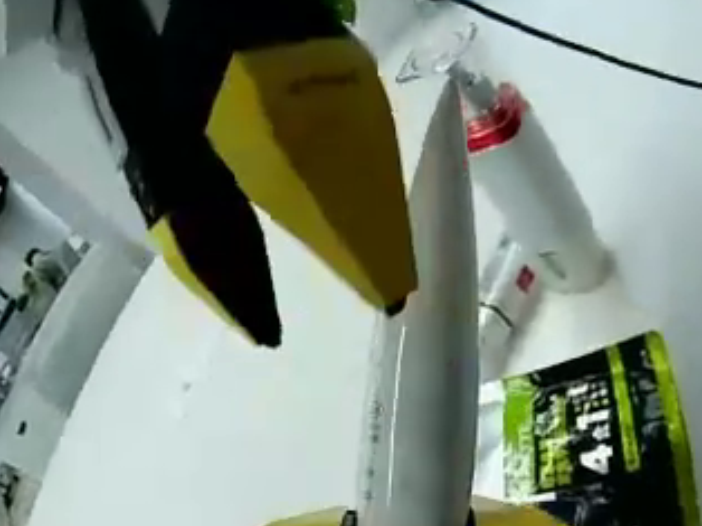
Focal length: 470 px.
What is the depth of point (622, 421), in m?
0.209
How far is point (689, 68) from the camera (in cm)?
30.8
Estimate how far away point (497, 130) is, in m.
0.197
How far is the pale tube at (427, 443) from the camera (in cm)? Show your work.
Real size ≈ 2.2 cm
Edges: (364, 440), (471, 446)
Apparent size = sqrt((471 - 364)^2 + (446 - 440)^2) = 107 px
Depth = focal length * real size / apparent size = 470 * 2.2 / 107 = 9.7 cm
